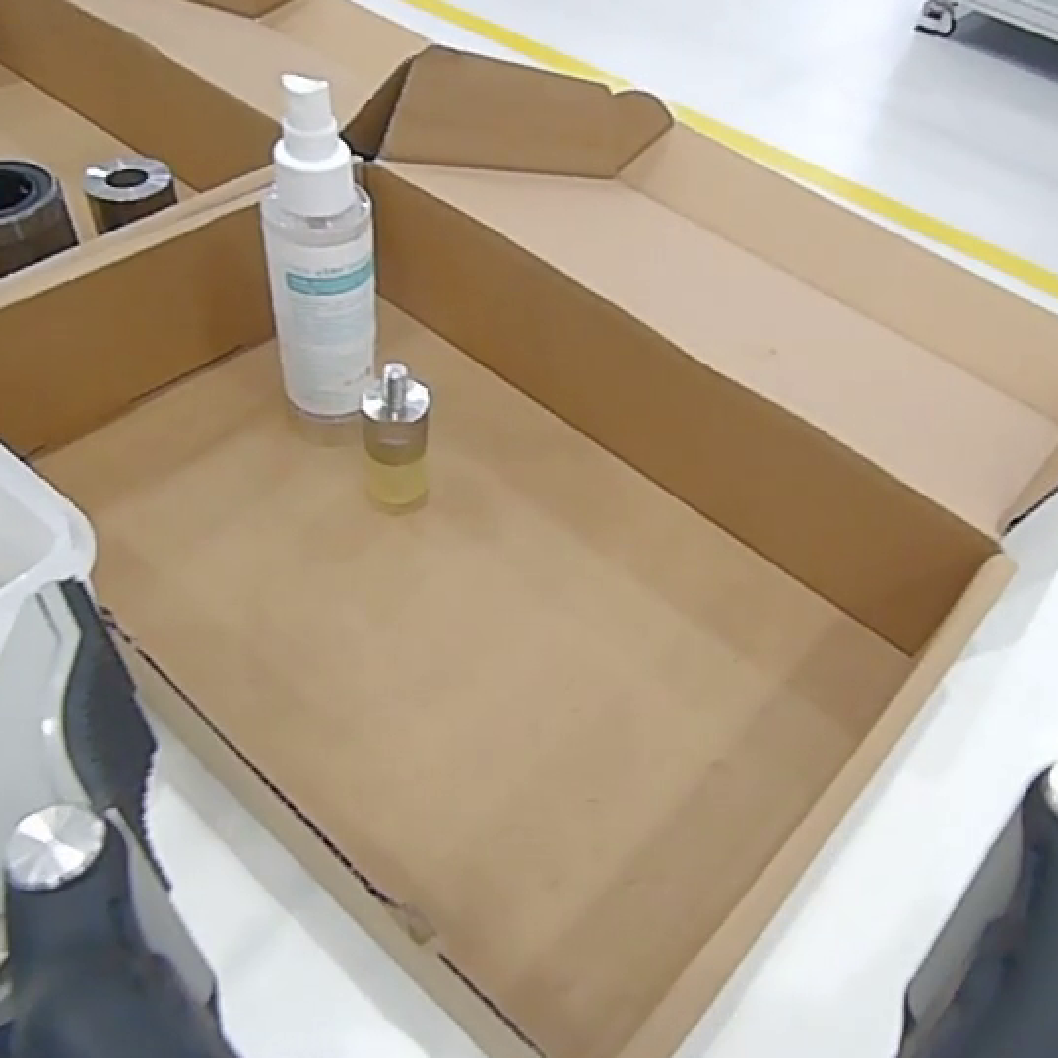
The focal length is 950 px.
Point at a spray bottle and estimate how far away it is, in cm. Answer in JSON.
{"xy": [322, 280], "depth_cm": 35.2}
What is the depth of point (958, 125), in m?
2.289
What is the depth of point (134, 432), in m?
0.386
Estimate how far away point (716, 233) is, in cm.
55.8
